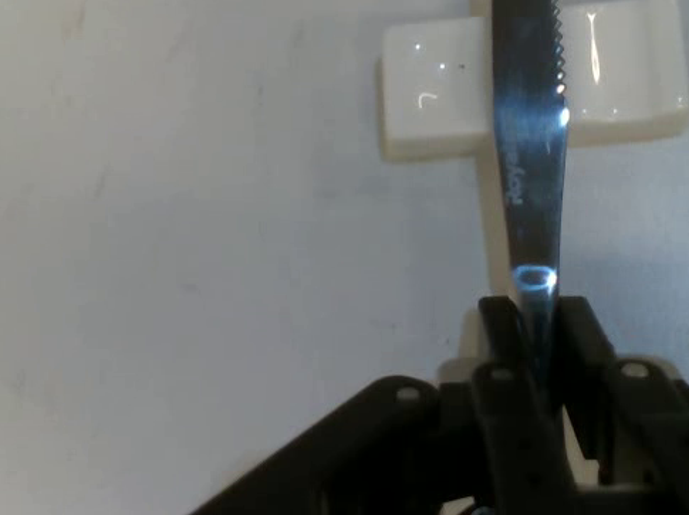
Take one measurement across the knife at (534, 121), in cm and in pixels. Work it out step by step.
Actual span ~ 1.5 cm
Opposite edges: (493, 123), (568, 121)
Span in the image = sqrt((568 - 493)**2 + (123 - 121)**2) = 75 px
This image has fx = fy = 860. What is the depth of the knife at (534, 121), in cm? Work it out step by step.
Distance from the camera = focal length * actual span / span in the image = 860 * 1.5 / 75 = 17.2 cm
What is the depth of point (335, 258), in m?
0.229
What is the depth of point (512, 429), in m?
0.115
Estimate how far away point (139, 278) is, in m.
0.238
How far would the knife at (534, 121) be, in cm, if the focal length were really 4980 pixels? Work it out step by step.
Distance from the camera = focal length * actual span / span in the image = 4980 * 1.5 / 75 = 99.6 cm
